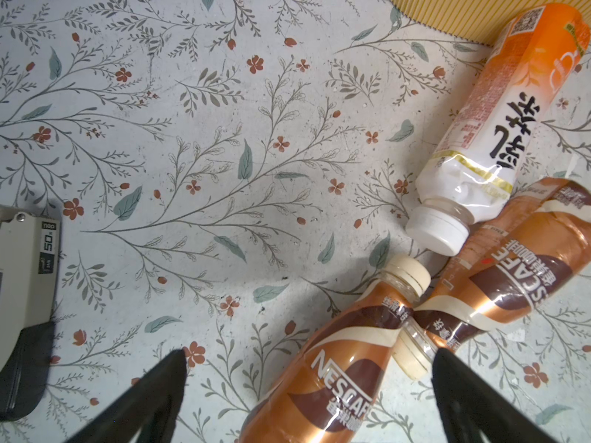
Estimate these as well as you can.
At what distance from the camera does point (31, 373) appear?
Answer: 20.3 centimeters.
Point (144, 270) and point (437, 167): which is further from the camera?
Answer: Point (144, 270).
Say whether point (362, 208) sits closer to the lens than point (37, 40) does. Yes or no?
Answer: Yes.
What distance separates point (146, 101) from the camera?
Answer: 24.4 centimeters.
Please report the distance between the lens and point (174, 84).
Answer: 24.4 centimeters.
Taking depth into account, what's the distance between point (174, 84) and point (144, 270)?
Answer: 16.4 centimeters.
